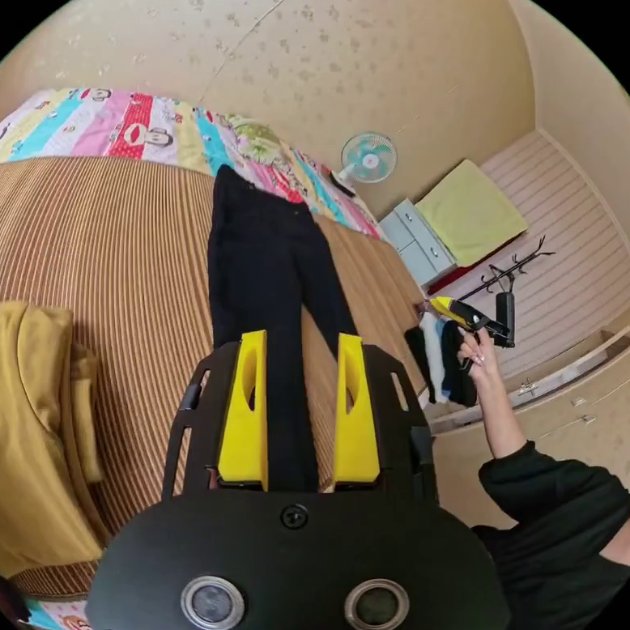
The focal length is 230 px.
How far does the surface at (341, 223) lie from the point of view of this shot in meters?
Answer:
1.088m.
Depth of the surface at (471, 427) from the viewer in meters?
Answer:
1.527m.
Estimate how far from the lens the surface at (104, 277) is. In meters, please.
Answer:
0.275m.
